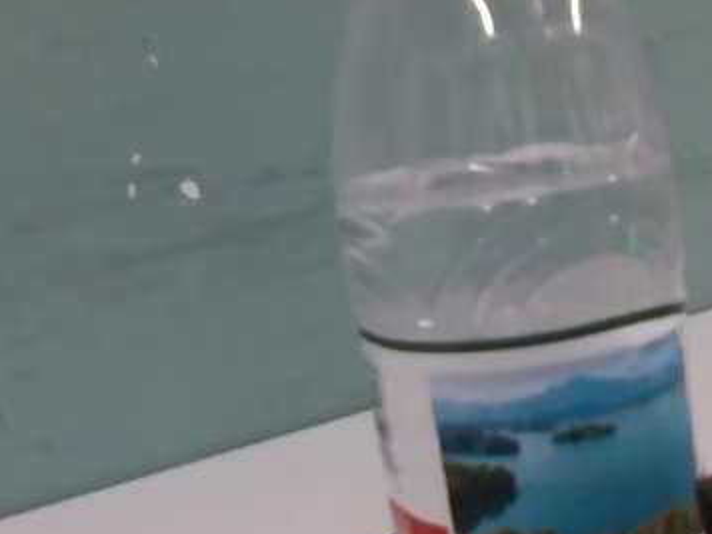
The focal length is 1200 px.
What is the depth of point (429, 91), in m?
0.214
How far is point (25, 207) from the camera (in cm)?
50.6
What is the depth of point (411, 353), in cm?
22.0
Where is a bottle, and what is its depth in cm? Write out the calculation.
Location: (523, 315)
Edges: (351, 292), (682, 265)
Apparent size = sqrt((682 - 351)^2 + (292 - 265)^2) = 332 px
Actual size: about 5.9 cm
Depth = focal length * actual size / apparent size = 1200 * 5.9 / 332 = 21.3 cm
